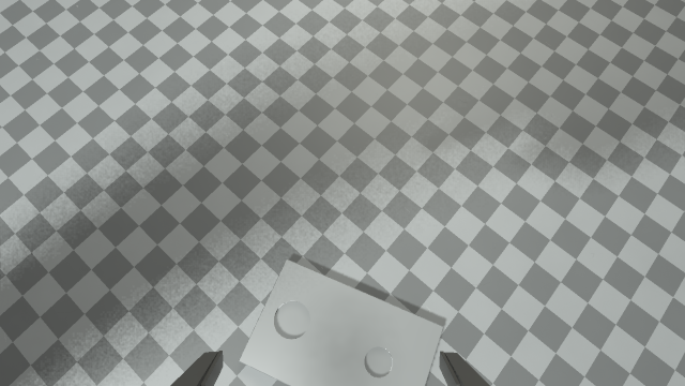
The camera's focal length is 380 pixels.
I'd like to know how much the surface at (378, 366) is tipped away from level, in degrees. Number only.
0
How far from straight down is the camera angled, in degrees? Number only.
19
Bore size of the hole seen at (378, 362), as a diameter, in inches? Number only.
0.8
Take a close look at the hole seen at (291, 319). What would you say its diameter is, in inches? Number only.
1.0
